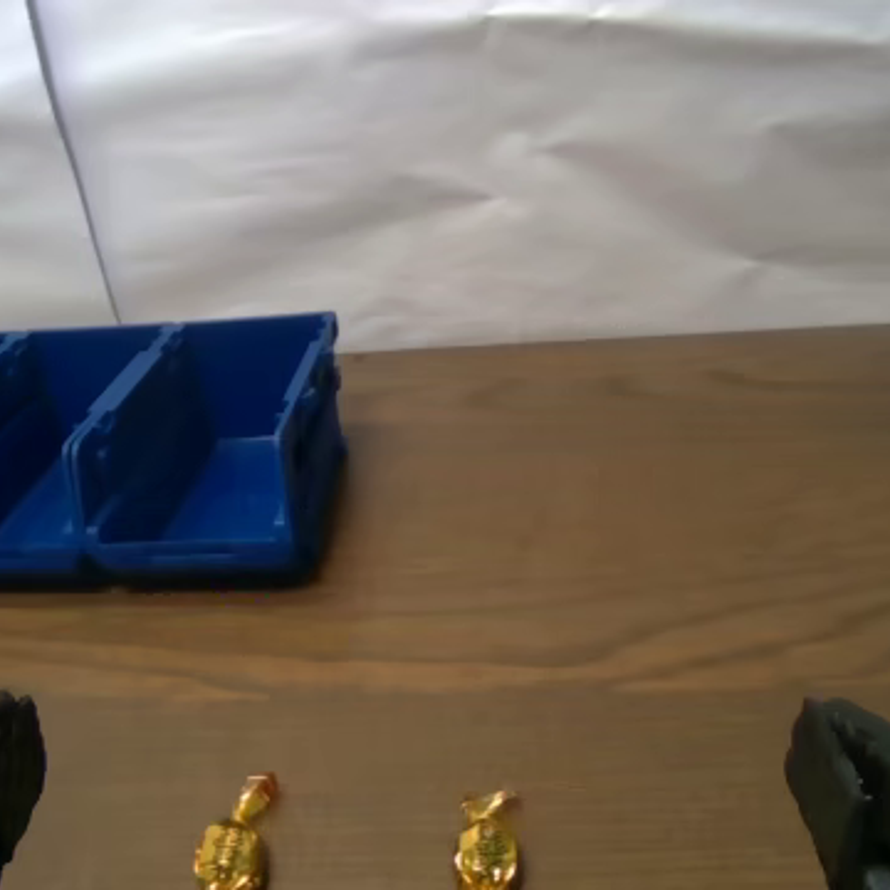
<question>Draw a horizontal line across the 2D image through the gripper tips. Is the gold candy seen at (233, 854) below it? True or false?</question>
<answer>True</answer>
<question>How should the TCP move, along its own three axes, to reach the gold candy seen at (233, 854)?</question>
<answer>Left: 2.5 inches, down: 6.6 inches and forward: 3.8 inches</answer>
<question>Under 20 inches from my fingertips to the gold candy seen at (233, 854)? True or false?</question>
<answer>True</answer>
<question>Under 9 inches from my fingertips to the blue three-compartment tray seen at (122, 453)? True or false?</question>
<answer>False</answer>
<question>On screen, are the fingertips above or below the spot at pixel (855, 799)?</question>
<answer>Above</answer>
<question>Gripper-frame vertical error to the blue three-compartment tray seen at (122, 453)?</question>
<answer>Down: 4.5 inches</answer>
